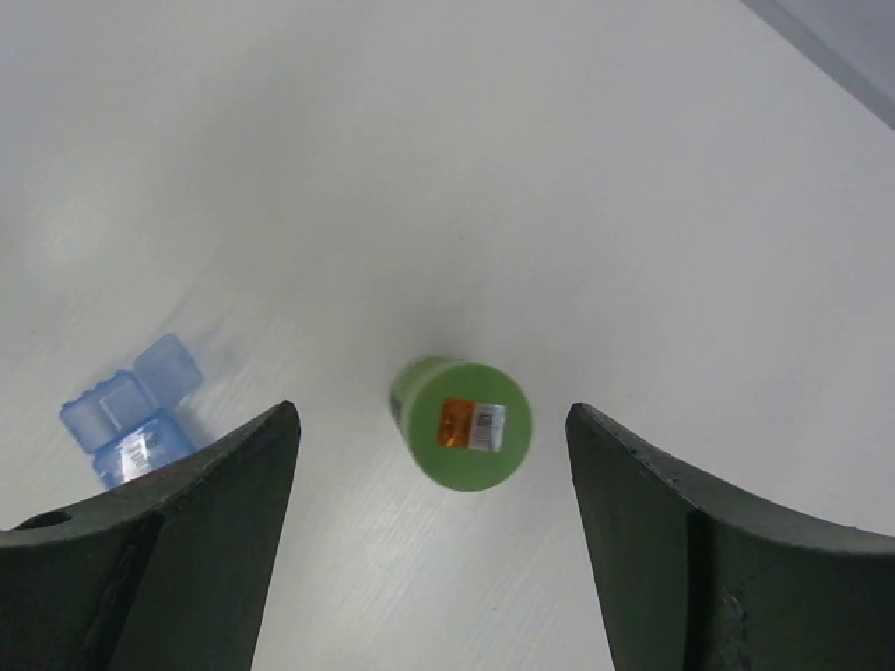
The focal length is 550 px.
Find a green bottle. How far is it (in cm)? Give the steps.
Location: (462, 424)
Opposite edges: (409, 446), (520, 391)
Size in the image = sqrt((520 - 409)^2 + (446 - 391)^2) = 124 px
Physical size: about 4.8 cm
Distance = focal length * physical size / size in the image = 550 * 4.8 / 124 = 21.3 cm
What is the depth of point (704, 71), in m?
0.346
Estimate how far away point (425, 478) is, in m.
0.313
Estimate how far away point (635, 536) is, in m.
0.097
